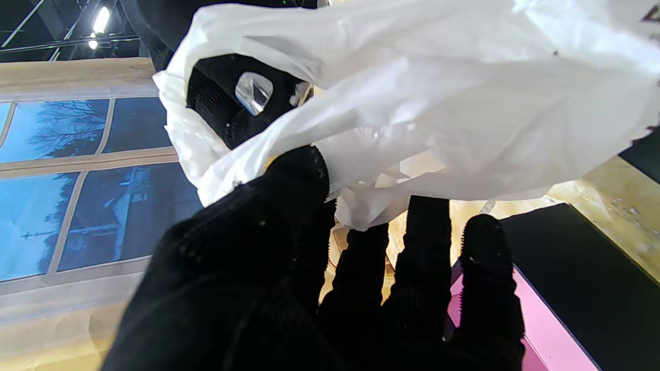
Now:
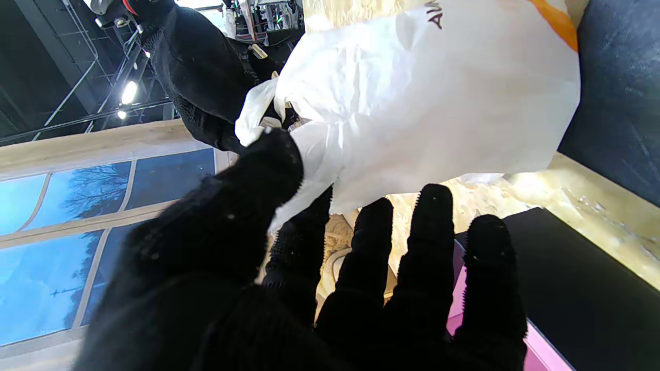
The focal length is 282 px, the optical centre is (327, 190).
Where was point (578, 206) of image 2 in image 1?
[609, 208]
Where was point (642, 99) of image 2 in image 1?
out of view
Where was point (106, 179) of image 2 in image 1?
[81, 116]
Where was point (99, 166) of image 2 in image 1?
[72, 101]
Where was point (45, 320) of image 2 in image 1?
[17, 263]
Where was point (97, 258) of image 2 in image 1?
[73, 202]
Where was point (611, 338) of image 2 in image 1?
[635, 341]
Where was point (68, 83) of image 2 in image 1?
[30, 1]
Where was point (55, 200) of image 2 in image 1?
[22, 133]
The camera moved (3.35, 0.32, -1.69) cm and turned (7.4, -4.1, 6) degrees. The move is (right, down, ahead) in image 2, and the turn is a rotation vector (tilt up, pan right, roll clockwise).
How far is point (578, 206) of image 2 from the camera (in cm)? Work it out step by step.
Same point in image 1: (609, 208)
Lens distortion: small
Without the rotation = (609, 208) rotated by (-7.4, 4.1, -6) degrees = (658, 214)
Parallax in x = 658 − 578 = 80 px
Pixels from centre = 658 − 327 = 331 px
Depth = (focal length × move right − pixels from centre × move ahead) ÷ parallax = (282 × 3.35 − 331 × (-1.69)) ÷ 80 = (944.7 − (-559.39)) ÷ 80 = 1504.09 ÷ 80 = 18.8 cm
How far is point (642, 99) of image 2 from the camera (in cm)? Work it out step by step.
Same point in image 1: out of view, so can't triangulate
Depth by eye ≈ 11.9 cm
